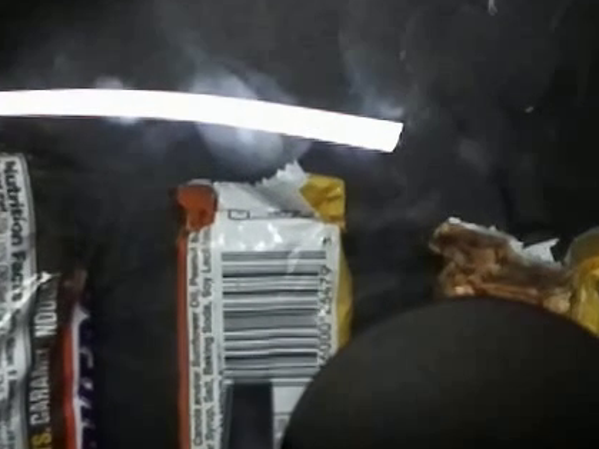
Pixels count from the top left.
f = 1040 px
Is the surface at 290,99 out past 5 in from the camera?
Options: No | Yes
Yes
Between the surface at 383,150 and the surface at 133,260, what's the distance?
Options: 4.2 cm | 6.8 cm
6.8 cm
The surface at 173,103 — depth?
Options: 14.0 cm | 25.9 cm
25.9 cm
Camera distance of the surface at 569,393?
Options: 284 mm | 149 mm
149 mm
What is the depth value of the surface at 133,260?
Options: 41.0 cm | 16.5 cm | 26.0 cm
26.0 cm
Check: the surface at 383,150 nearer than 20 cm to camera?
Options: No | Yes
No
